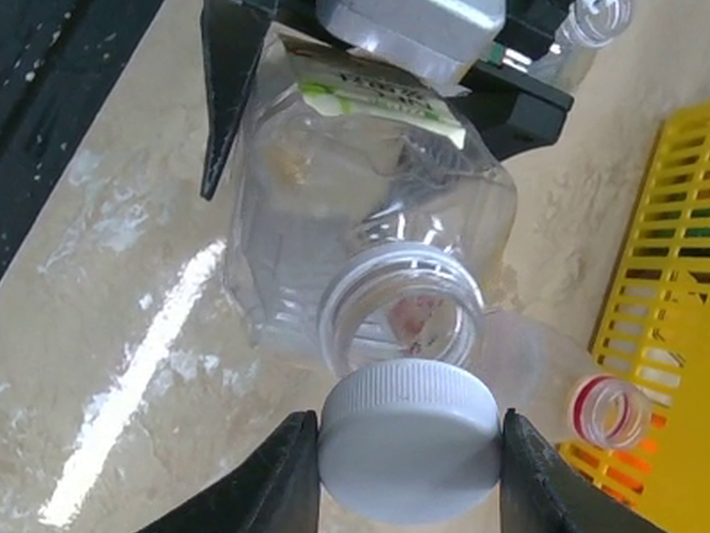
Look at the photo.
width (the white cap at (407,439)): 3.6 cm
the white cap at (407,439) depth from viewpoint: 14.0 cm
